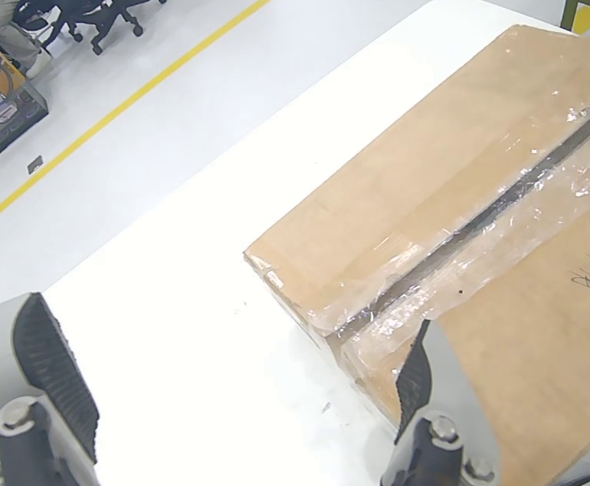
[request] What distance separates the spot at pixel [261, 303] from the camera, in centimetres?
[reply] It's roughly 46.7 centimetres from the lens.
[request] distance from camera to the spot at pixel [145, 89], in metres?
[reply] Its depth is about 2.130 metres.
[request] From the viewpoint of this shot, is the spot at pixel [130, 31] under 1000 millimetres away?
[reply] no
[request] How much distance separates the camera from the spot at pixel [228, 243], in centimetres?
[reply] Maybe 53.6 centimetres.
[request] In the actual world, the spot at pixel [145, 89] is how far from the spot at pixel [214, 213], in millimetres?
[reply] It's about 1909 millimetres.
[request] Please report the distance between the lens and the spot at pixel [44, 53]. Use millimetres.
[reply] Around 2841 millimetres.
